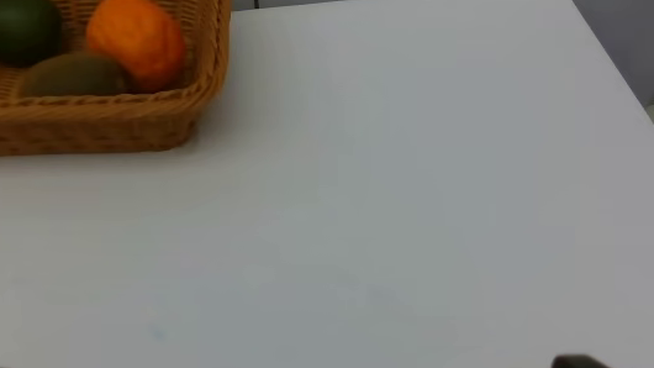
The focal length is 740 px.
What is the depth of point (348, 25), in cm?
66.9
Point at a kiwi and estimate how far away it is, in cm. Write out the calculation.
Location: (77, 73)
Edge pixels: (24, 74), (124, 72)
Span in the image = sqrt((124 - 24)^2 + (74 - 72)^2) = 100 px
True span: about 7.1 cm
Depth = focal length * true span / span in the image = 740 * 7.1 / 100 = 52.5 cm
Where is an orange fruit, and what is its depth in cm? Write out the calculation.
Location: (128, 27)
Edge pixels: (99, 6), (181, 73)
Span in the image = sqrt((181 - 99)^2 + (73 - 6)^2) = 106 px
True span: about 7.8 cm
Depth = focal length * true span / span in the image = 740 * 7.8 / 106 = 54.5 cm
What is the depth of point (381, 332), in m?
0.442
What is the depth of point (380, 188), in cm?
52.5
